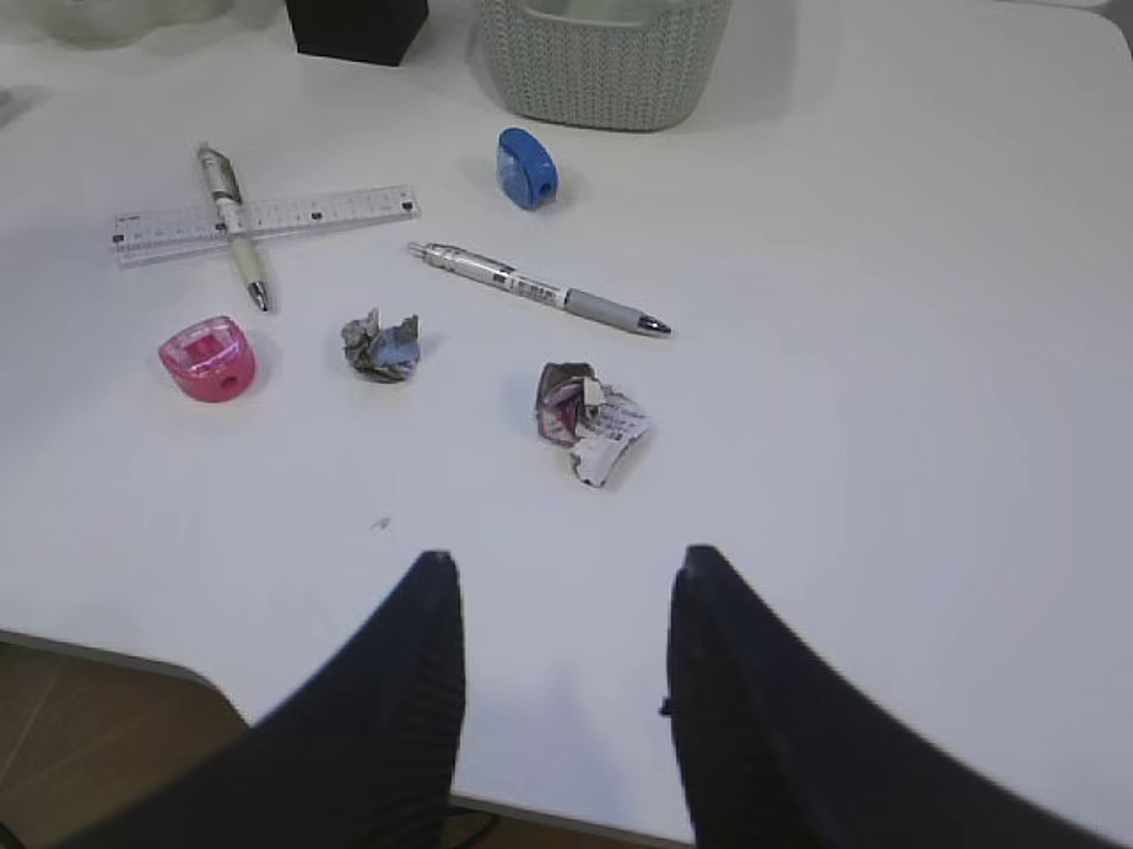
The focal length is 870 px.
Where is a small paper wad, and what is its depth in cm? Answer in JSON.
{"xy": [585, 414], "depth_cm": 39.1}
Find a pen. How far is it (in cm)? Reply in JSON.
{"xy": [457, 260], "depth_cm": 45.9}
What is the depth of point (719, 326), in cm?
44.3
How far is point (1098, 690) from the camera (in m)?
0.330
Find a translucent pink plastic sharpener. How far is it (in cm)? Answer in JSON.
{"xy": [209, 361], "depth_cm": 40.4}
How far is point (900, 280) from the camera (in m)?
0.462
